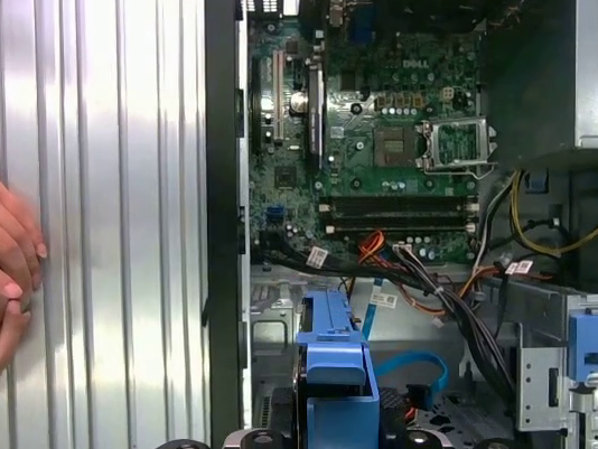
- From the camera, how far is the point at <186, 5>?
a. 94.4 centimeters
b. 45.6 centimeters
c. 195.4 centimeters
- b
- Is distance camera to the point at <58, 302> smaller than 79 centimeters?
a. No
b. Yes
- b
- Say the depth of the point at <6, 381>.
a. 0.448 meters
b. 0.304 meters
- a
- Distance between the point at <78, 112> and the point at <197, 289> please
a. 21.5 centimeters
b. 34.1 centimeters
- a
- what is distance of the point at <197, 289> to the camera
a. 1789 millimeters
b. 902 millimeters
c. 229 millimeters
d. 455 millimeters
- d
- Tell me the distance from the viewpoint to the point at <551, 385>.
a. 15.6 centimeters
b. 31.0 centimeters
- b
